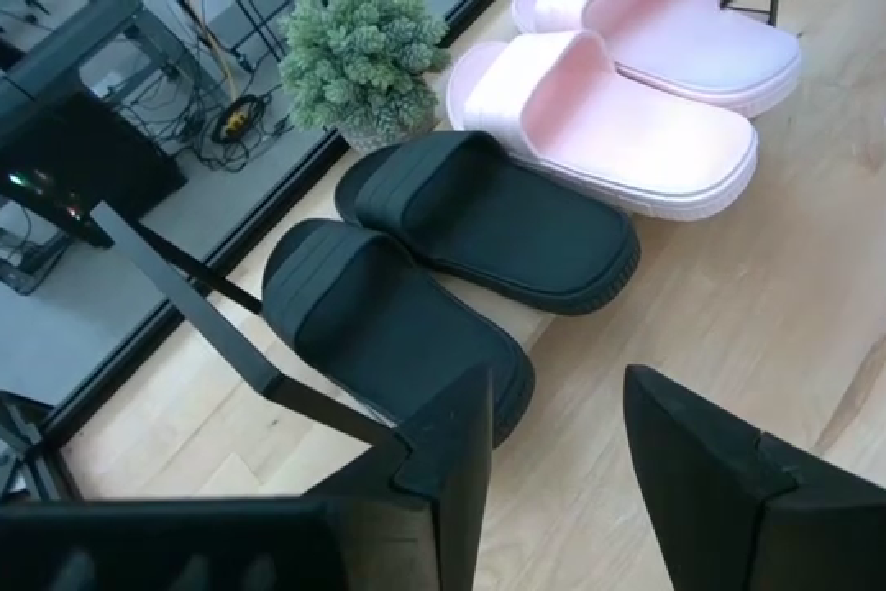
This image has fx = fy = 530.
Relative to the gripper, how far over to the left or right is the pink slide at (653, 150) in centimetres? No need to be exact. right: 7 centimetres
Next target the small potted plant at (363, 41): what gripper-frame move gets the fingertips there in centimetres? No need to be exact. left: 13 centimetres; up: 10 centimetres; forward: 35 centimetres
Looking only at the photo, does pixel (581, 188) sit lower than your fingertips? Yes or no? no
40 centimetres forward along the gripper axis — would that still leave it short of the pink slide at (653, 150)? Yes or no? no
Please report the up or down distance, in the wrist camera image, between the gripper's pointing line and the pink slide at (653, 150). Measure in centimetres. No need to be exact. up: 3 centimetres
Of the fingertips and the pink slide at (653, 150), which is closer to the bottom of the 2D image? the fingertips
